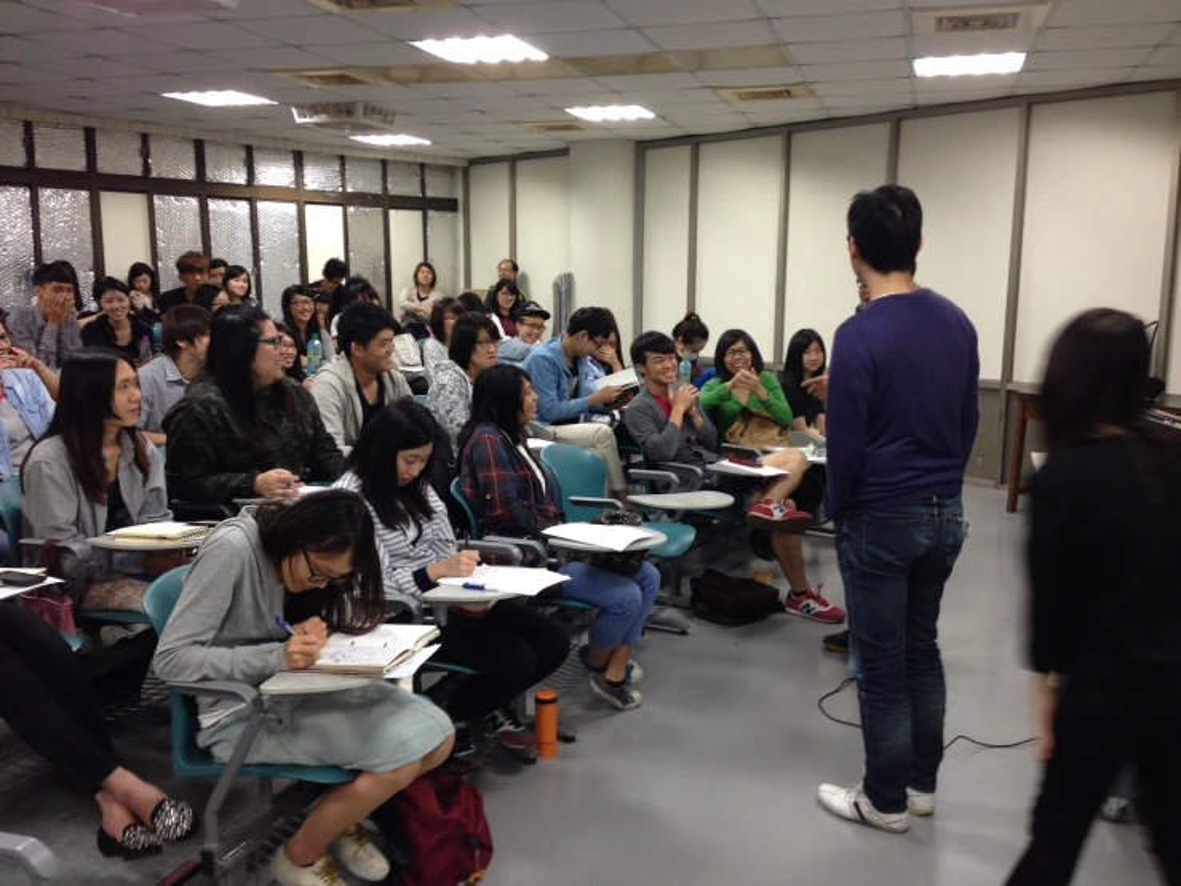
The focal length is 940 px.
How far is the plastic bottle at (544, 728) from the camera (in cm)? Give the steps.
Edges: (546, 688), (546, 759)
Actual size: about 22.9 cm
Apparent size = 759 - 688 = 71 px
Distance from the camera = focal length * actual size / apparent size = 940 * 22.9 / 71 = 303.2 cm
